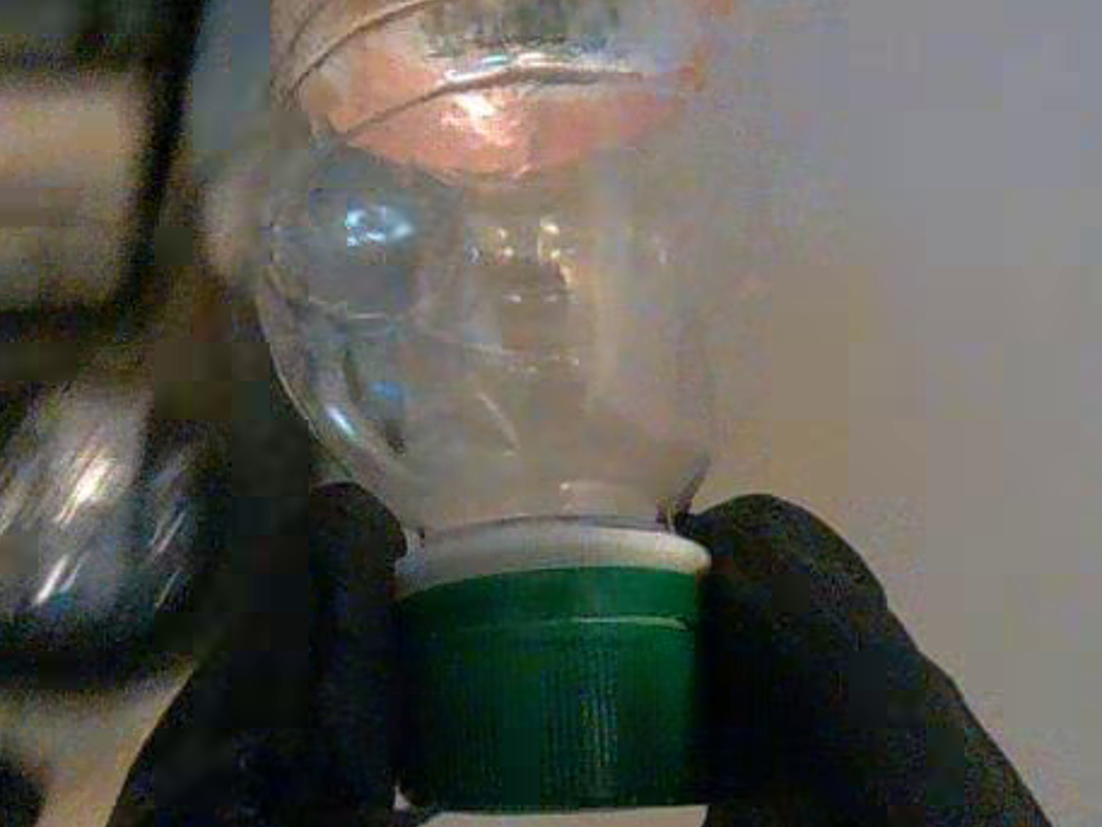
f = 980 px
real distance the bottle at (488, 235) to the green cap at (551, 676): 0.04 meters
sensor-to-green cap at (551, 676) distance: 0.07 meters
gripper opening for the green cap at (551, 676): 0.02 meters
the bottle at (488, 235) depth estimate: 0.10 meters
